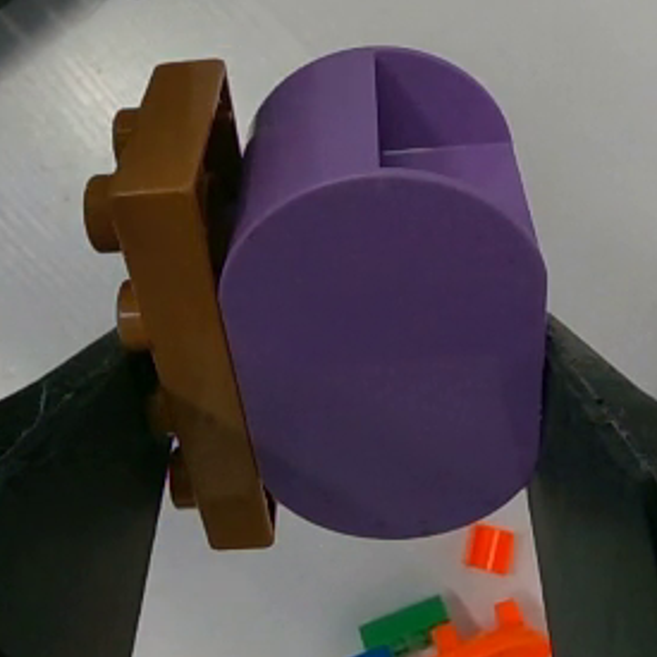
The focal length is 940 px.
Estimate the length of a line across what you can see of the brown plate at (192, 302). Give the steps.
Real size ≈ 5.7 cm
Opposite edges: (151, 77), (193, 505)
Apparent size = sqrt((193 - 151)^2 + (505 - 77)^2) = 430 px
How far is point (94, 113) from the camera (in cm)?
38.7
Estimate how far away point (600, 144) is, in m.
0.393
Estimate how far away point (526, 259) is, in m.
0.106
